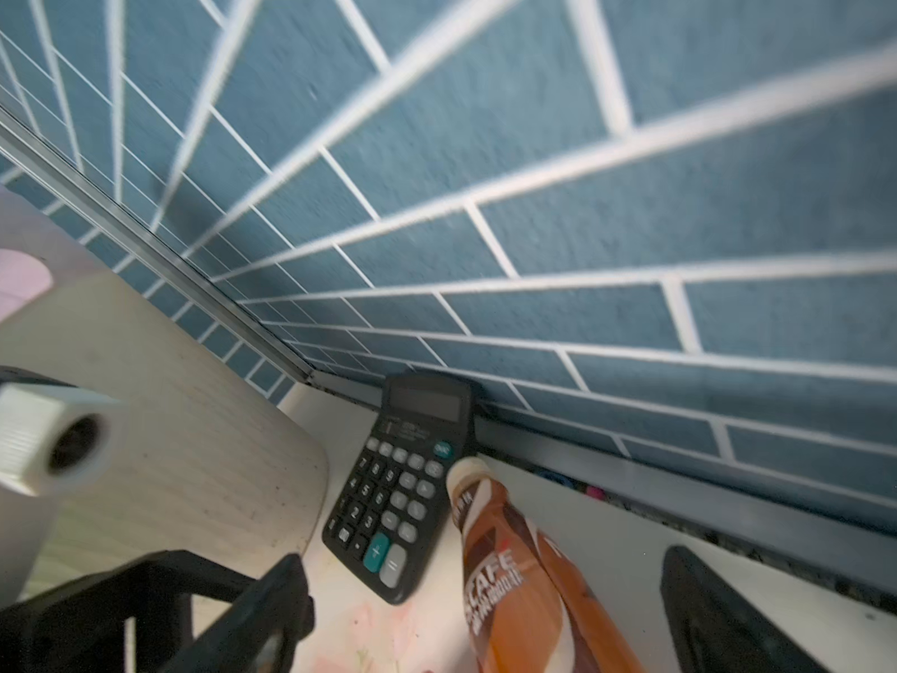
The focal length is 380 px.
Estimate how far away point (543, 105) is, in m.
0.10
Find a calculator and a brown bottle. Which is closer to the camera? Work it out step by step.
Calculator: pixel (389, 512), depth ≈ 27.9 cm
Brown bottle: pixel (539, 622), depth ≈ 14.6 cm
Compare the depths: 14.6 < 27.9
Closer to the camera: brown bottle
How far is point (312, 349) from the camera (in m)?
0.54
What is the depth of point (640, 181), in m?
0.10
